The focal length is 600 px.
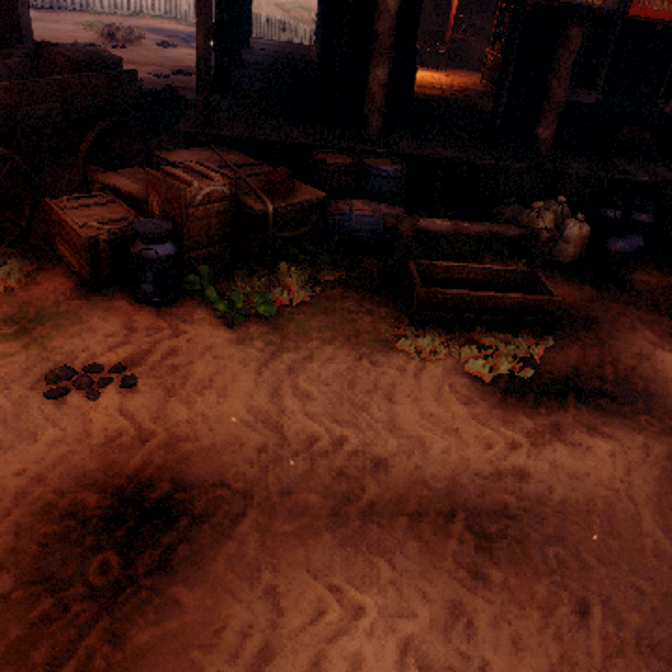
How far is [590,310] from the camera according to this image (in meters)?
6.84

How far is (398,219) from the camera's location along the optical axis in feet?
20.4

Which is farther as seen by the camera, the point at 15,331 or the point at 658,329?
the point at 658,329

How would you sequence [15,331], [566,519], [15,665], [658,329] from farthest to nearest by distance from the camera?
[658,329], [15,331], [566,519], [15,665]

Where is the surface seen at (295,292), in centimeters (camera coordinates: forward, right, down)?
(629, -39, -47)

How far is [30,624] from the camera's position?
330 centimetres

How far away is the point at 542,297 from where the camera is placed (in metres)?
5.87

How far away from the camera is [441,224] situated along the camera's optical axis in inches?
247

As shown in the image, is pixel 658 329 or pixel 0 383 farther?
pixel 658 329

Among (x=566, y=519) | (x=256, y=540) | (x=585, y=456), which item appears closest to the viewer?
(x=256, y=540)

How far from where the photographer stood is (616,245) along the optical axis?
7789mm

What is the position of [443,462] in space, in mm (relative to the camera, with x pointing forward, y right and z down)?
(4511, 833, 950)

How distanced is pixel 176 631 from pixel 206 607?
0.19 m

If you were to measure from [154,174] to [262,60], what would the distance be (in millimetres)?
8207

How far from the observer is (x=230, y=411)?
15.7ft

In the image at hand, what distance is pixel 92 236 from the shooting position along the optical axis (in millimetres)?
5879

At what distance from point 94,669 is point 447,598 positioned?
190cm

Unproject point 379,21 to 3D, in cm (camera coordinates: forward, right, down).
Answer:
(719, 56, -388)

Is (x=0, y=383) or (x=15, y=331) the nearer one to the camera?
(x=0, y=383)

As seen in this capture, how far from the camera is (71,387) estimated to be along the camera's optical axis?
489 centimetres

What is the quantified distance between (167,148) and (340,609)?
880cm

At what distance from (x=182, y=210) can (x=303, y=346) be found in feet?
5.89

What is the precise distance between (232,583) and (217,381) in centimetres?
191
